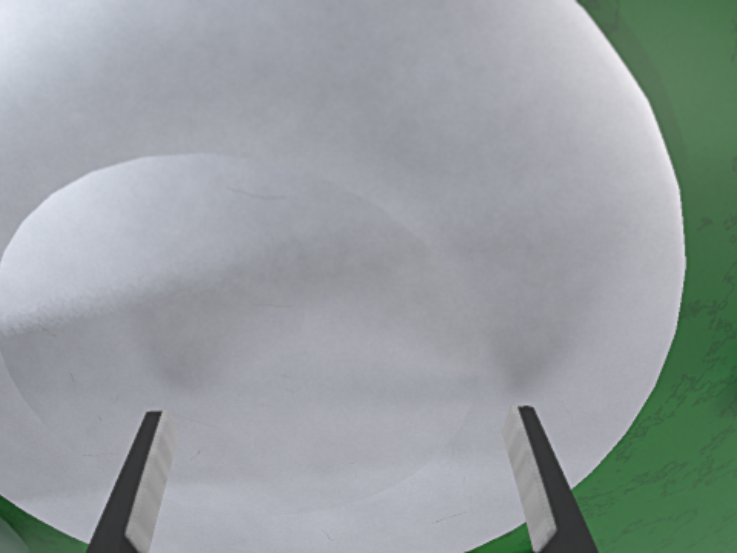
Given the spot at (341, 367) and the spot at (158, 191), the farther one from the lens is the spot at (341, 367).
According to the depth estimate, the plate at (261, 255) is 3.8 inches from the camera.
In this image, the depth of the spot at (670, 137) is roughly 3.6 inches.
